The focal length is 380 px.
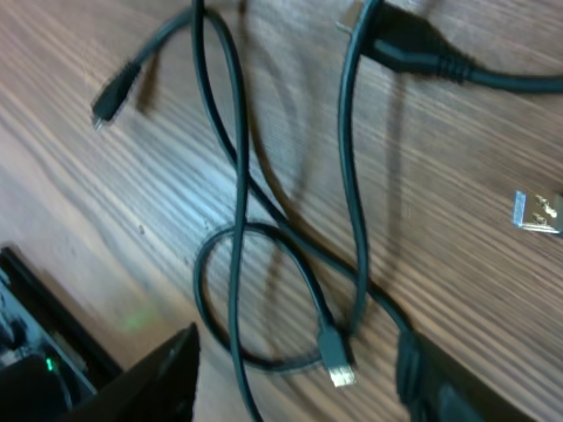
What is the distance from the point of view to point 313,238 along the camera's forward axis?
0.190 m

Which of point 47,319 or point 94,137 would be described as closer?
point 94,137

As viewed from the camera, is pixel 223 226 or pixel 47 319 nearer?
pixel 223 226

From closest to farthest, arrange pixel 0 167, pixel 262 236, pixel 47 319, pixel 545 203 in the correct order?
1. pixel 545 203
2. pixel 262 236
3. pixel 47 319
4. pixel 0 167

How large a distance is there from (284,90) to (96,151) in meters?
0.161

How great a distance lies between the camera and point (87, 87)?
10.40 inches

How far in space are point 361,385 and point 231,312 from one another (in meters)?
0.081

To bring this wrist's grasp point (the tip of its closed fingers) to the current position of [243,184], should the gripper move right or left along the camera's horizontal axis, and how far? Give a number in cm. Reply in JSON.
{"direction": "left", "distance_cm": 2.4}

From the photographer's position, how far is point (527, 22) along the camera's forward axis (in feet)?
0.406

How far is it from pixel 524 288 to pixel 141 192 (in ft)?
0.732

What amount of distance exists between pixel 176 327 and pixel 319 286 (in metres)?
0.126

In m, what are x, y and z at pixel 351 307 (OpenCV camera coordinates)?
(0.035, 0.048, 0.186)

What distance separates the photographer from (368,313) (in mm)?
182

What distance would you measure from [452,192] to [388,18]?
0.072 meters

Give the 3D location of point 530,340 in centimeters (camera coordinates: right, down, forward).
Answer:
(9.9, 5.1, 14.4)

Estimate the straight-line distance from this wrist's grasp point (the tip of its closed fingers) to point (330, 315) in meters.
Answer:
0.098

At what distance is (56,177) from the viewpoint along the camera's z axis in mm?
311

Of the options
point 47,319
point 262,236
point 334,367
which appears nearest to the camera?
point 334,367

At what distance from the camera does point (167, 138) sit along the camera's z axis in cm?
23.2

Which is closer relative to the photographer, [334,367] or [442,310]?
[442,310]

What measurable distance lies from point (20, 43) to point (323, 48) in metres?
0.258

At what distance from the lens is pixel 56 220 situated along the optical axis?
326 millimetres

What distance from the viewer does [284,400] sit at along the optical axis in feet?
0.741

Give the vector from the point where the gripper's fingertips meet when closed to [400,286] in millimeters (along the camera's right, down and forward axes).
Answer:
(49, 0, 75)

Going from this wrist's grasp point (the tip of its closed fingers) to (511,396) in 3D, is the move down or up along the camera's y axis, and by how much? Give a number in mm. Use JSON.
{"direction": "down", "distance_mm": 43}

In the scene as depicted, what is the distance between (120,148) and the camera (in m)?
0.259

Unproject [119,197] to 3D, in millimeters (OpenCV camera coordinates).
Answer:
(-113, -9, 271)
